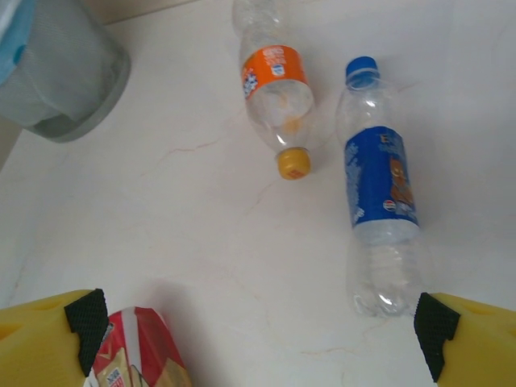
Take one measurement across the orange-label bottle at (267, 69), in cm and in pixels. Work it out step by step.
Real size ≈ 6.3 cm
Opposite edges: (242, 76), (301, 61)
Size in pixels = √((301 − 242)² + (76 − 61)²) = 61 px
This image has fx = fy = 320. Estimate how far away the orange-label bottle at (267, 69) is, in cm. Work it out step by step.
Depth = focal length × real size / size in pixels = 320 × 6.3 / 61 = 33.0 cm
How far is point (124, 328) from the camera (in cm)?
27.1
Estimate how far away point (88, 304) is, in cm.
8.6
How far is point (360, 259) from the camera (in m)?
0.22
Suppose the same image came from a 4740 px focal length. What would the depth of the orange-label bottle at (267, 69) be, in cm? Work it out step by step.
Depth = focal length × real size / size in pixels = 4740 × 6.3 / 61 = 489.5 cm
